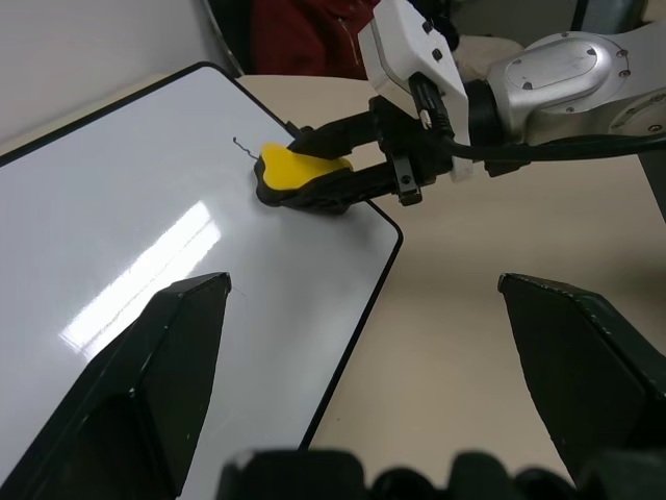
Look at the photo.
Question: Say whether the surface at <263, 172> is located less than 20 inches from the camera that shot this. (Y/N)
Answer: Y.

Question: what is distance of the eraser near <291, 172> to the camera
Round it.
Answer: ~10 inches.

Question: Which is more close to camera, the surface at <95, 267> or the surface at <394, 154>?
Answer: The surface at <95, 267>.

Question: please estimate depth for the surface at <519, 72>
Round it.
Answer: ~8 inches.

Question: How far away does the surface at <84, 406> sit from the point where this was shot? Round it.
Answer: ~2 inches.

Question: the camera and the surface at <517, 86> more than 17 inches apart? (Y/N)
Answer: N.

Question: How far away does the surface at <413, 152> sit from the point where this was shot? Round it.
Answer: ~9 inches.

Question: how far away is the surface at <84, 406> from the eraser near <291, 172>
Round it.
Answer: ~9 inches.

